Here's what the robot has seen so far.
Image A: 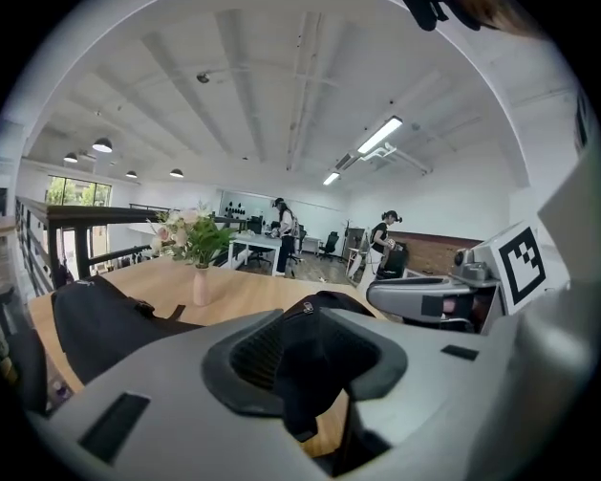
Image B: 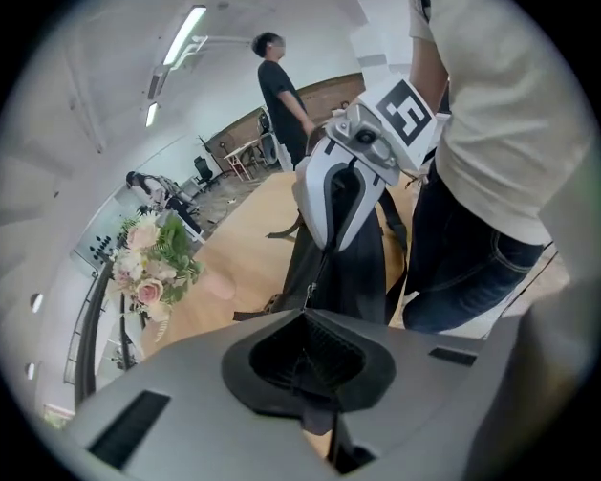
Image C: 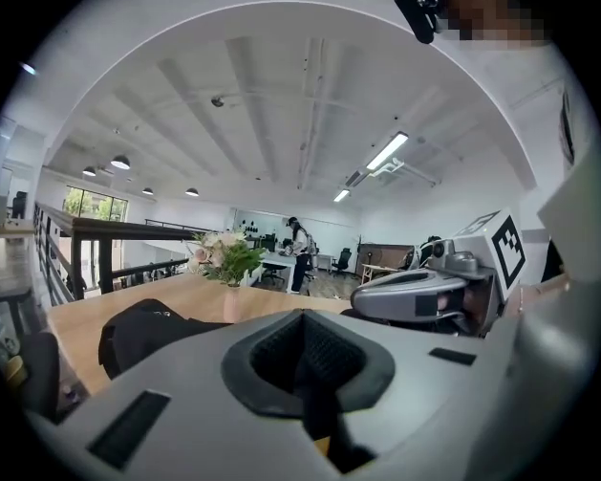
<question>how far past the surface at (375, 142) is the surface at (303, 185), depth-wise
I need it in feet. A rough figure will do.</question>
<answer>9 ft</answer>
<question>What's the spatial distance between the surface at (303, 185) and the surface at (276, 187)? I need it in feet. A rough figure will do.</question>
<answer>4 ft</answer>
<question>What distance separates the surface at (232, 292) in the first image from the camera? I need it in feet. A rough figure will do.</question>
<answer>2 ft</answer>
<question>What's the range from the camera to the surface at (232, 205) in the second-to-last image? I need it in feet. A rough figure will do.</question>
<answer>9 ft</answer>
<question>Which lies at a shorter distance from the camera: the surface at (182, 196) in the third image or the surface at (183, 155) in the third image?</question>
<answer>the surface at (183, 155) in the third image</answer>
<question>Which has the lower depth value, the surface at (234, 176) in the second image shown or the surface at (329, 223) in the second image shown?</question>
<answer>the surface at (329, 223) in the second image shown</answer>
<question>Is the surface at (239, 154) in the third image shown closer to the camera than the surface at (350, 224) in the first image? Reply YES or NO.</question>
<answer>YES</answer>
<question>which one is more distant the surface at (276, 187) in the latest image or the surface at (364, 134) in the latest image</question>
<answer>the surface at (276, 187) in the latest image</answer>
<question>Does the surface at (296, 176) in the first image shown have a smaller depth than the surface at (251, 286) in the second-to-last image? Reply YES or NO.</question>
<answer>NO</answer>
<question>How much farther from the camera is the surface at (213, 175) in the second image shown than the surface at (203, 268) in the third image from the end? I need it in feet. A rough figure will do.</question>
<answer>13 ft</answer>
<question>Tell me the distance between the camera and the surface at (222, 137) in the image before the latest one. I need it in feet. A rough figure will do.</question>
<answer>11 ft</answer>
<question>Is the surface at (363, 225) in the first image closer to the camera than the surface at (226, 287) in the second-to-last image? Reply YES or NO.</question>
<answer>NO</answer>
